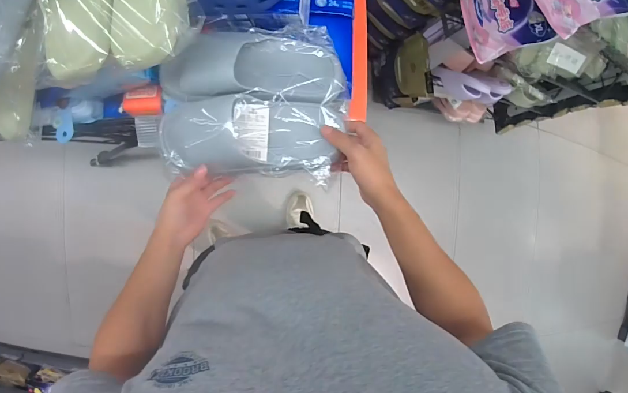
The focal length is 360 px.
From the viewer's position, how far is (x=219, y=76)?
0.443 metres

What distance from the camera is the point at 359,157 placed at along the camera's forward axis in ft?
1.532

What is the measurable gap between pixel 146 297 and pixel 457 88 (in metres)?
1.049

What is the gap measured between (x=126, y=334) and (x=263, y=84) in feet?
1.246

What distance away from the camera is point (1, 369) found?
967 mm

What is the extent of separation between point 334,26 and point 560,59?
48.7 centimetres

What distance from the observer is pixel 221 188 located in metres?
0.541

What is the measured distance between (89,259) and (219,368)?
1434 mm

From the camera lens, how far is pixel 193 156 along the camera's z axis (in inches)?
18.04

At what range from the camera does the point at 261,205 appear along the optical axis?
1.418 meters

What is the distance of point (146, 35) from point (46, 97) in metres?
0.318

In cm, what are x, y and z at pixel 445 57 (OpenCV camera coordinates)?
(41.9, -43.2, 99.8)

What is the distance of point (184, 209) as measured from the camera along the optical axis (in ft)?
1.539

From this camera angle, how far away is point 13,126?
414 millimetres

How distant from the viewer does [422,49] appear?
1.037 meters

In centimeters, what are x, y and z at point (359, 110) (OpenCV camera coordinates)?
(8.7, -15.9, 64.4)

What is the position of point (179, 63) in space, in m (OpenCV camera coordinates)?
(-0.185, -0.198, 0.466)
